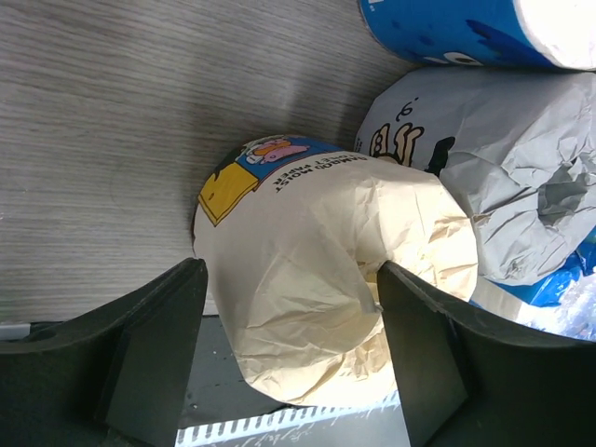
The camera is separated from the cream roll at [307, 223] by 12.8 centimetres.
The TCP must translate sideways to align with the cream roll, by 0.6 centimetres right.
